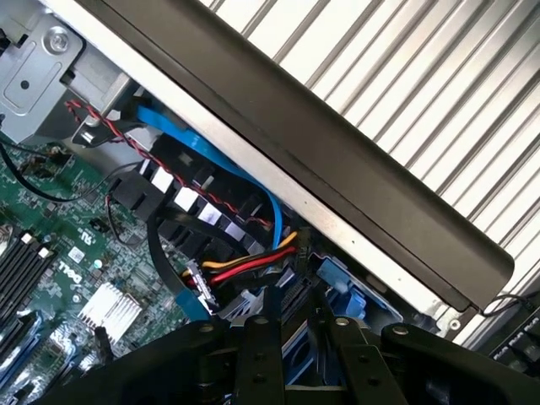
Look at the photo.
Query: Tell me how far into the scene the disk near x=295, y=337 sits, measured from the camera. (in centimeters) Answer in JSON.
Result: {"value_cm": 18.0}
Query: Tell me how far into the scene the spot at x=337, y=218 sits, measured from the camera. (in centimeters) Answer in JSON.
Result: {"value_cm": 15.3}
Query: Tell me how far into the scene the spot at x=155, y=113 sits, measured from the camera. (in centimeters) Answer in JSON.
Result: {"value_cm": 17.1}
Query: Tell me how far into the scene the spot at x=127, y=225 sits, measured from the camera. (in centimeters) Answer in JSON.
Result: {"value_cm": 31.5}
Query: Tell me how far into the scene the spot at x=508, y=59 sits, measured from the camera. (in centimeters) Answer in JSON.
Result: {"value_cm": 30.7}
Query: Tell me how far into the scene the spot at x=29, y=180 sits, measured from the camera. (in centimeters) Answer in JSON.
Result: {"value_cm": 31.4}
